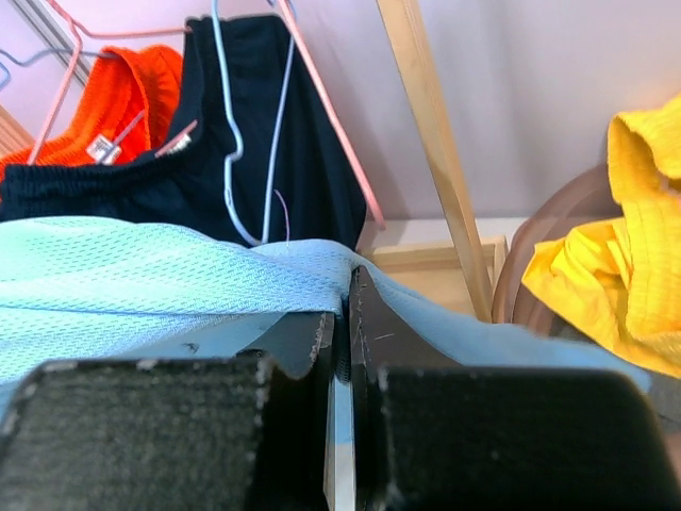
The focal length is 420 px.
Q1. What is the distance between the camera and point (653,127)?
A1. 44.4 cm

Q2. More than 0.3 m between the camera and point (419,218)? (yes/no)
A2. yes

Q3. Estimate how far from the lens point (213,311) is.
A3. 10.1 cm

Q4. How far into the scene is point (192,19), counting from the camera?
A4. 42.6 cm

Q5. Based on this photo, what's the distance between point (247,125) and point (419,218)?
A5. 37.4 cm

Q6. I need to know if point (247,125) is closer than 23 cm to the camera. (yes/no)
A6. no

